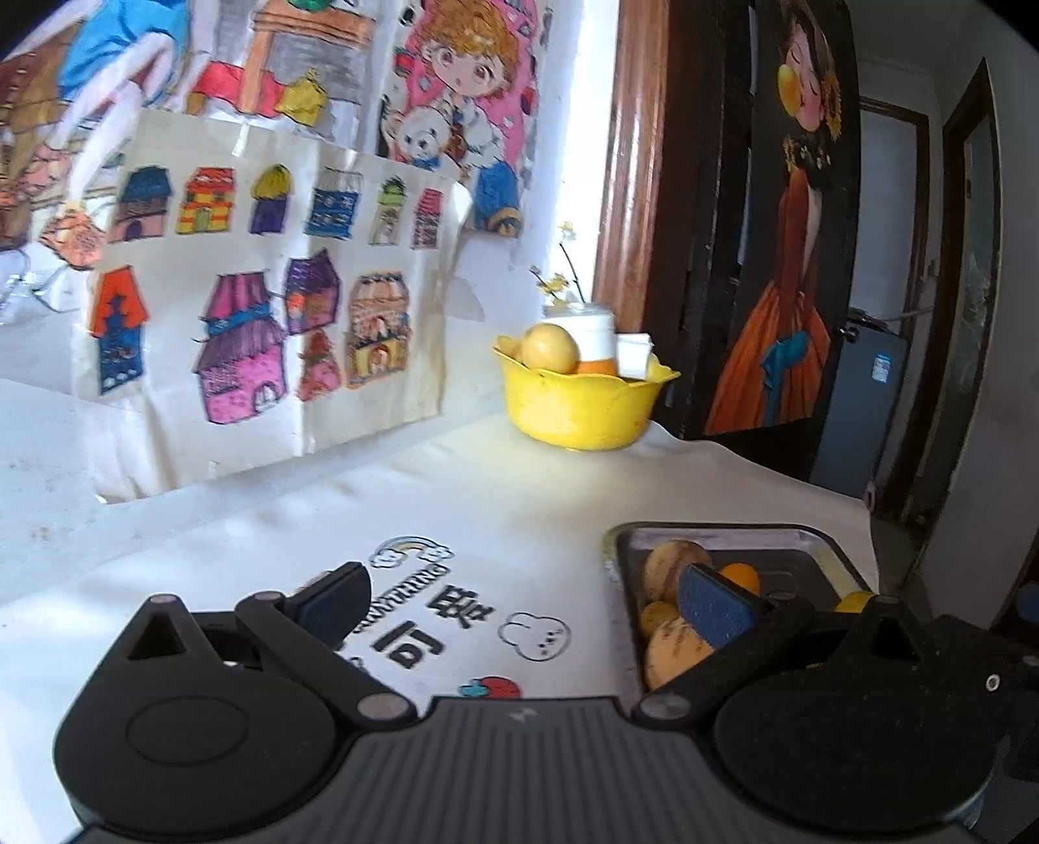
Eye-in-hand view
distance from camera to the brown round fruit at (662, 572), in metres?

Somewhere near 0.289 m.

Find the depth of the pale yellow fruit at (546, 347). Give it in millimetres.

The camera is 460 mm from the pale yellow fruit at (546, 347).

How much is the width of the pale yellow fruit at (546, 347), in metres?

Around 0.057 m, I'd say.

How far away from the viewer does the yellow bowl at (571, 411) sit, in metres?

Roughly 0.491 m.

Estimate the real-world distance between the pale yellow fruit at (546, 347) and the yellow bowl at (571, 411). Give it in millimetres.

Somewhere around 73 mm.

